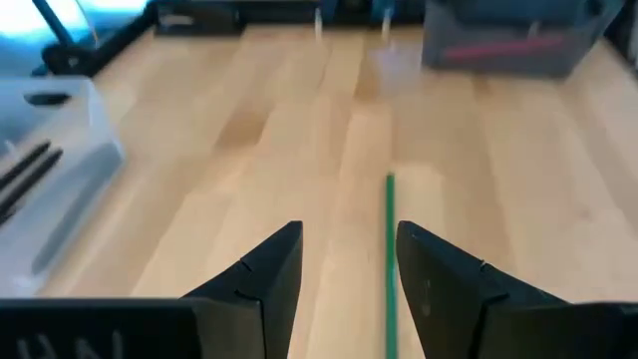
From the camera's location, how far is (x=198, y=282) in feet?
0.802

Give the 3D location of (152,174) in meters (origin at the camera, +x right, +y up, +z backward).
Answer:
(-0.172, 0.009, -0.326)

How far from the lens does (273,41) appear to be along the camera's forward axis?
504 millimetres

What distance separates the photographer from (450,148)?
324 millimetres

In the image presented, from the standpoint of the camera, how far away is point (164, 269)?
25.3 cm

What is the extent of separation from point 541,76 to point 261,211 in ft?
1.224

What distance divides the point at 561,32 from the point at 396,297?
353 mm

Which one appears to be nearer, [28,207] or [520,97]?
[28,207]

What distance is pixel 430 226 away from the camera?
26.5cm

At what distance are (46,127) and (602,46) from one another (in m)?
0.705

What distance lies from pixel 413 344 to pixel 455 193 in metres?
0.136

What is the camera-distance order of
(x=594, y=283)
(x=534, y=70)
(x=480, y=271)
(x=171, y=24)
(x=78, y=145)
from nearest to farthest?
(x=480, y=271) < (x=594, y=283) < (x=78, y=145) < (x=534, y=70) < (x=171, y=24)

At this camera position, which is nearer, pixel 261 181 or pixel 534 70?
pixel 261 181

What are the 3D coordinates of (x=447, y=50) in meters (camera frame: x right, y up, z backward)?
(0.153, 0.162, -0.393)

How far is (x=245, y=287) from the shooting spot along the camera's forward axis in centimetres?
6.3

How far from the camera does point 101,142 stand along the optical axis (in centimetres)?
30.4

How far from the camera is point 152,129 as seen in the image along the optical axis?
37.5cm

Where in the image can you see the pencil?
(389,250)
